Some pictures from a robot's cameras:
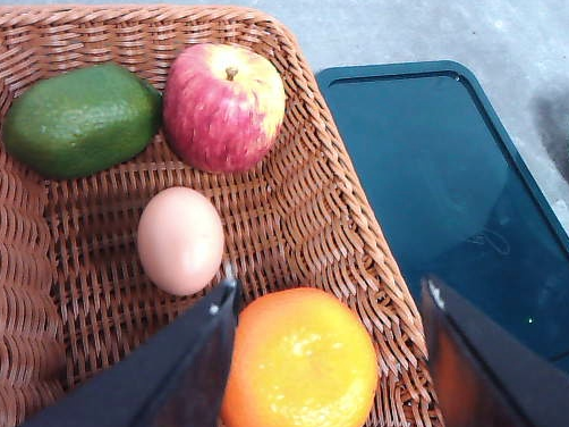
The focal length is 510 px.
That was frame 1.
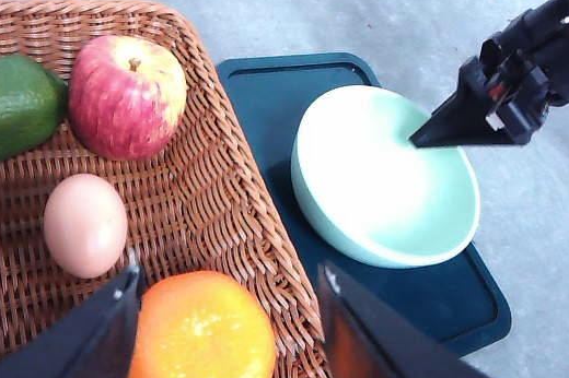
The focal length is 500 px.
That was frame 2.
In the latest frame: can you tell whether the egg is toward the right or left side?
left
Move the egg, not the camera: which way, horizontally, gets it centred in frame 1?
right
